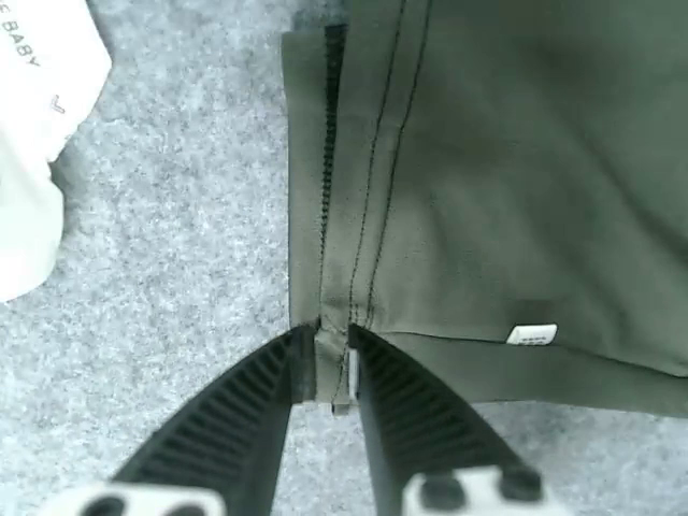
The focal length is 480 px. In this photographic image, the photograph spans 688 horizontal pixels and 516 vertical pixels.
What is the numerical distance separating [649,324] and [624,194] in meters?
0.055

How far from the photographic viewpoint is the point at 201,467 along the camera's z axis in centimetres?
8.4

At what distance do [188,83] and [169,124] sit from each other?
14mm

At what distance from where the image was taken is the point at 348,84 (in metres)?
0.143

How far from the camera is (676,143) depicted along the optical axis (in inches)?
6.15

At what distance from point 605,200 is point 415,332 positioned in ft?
0.259

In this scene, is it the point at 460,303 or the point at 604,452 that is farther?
the point at 604,452

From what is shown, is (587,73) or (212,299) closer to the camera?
(587,73)

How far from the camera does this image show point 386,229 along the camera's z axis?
16.5 centimetres

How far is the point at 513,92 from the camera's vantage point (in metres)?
0.147

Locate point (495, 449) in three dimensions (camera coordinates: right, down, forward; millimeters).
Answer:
(27, 33, 85)

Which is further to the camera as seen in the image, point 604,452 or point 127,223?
point 604,452

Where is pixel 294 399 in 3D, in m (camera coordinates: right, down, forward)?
(-0.012, 0.035, 0.121)

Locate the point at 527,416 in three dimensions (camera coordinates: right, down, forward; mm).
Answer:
(82, 70, 217)

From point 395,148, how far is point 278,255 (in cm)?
5.5

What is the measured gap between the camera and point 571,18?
0.451 feet

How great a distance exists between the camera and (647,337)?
187mm

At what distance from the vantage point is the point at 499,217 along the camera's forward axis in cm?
16.6

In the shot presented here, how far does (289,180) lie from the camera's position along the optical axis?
0.158m

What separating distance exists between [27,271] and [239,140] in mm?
75

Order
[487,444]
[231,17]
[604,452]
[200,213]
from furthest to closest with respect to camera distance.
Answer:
[604,452] → [200,213] → [231,17] → [487,444]

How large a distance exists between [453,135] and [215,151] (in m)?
0.075

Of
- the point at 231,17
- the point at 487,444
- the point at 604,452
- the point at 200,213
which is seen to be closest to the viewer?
the point at 487,444
